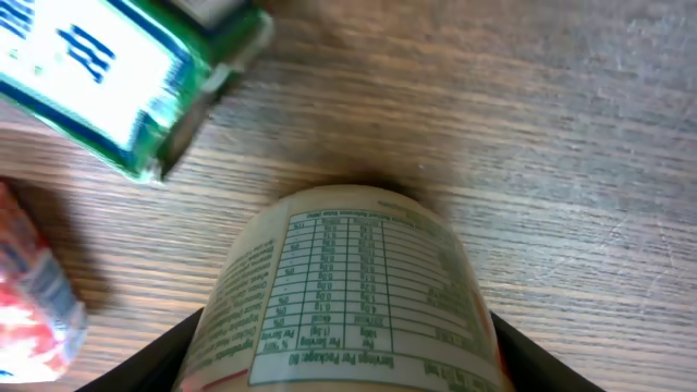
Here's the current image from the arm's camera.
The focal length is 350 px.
the printed nutrition label at (349, 294) depth value - 6 cm
the point at (47, 139) range from camera - 9 cm
measured depth of the point at (586, 194) - 9 cm
camera range to the point at (662, 108) - 8 cm
